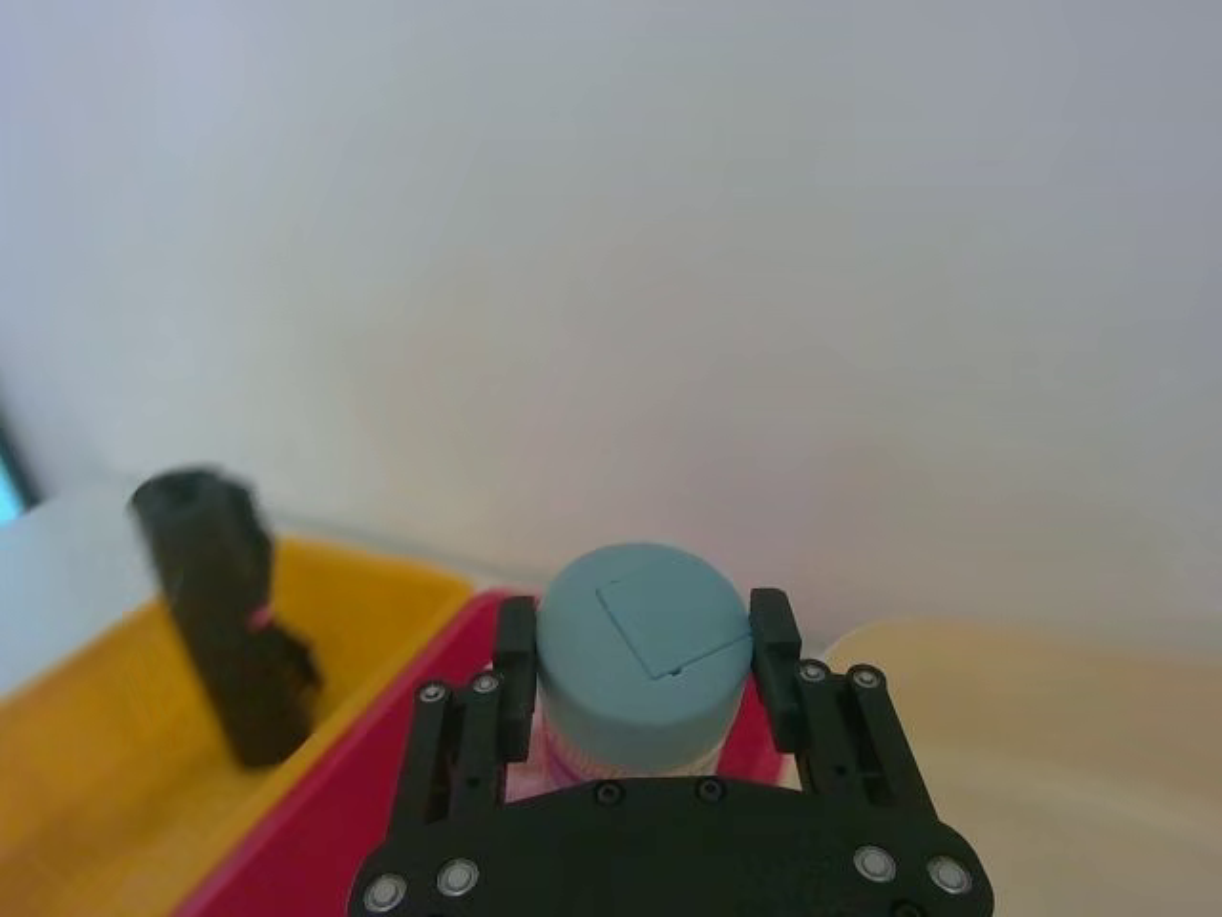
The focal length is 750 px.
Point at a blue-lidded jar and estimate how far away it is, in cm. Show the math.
Position in the image: (642, 625)
Opposite edges: (541, 669), (750, 651)
Span in the image = √((750 − 541)² + (669 − 651)²) = 210 px
Real span ≈ 4.5 cm
Distance from the camera = focal length × real span / span in the image = 750 × 4.5 / 210 = 16.1 cm
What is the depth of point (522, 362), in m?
0.448
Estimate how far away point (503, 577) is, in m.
0.546
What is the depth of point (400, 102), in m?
0.395
